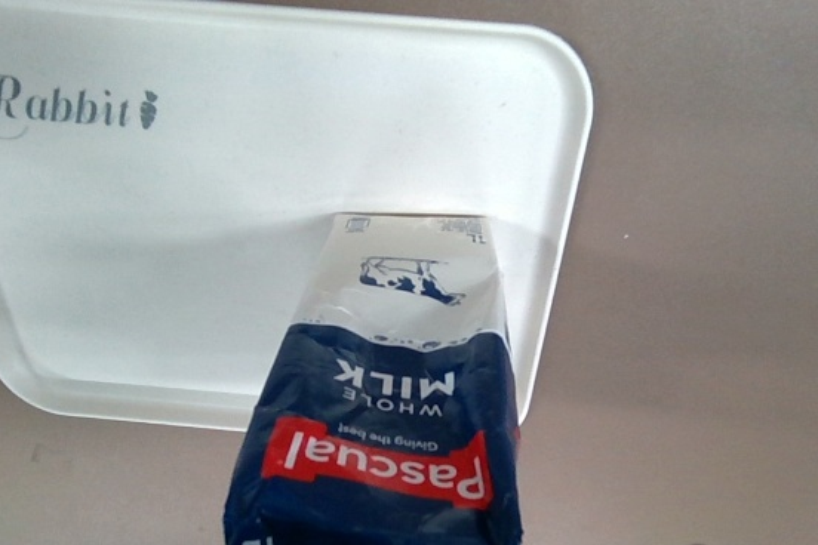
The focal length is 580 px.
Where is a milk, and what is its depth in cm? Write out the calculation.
Pixel: (378, 490)
Edge pixels: (237, 462), (514, 462)
Apparent size = 514 - 237 = 277 px
Real size ~ 5.6 cm
Distance from the camera = focal length * real size / apparent size = 580 * 5.6 / 277 = 11.7 cm
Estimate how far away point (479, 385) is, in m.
0.137
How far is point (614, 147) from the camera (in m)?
0.258
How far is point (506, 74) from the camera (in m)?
0.239
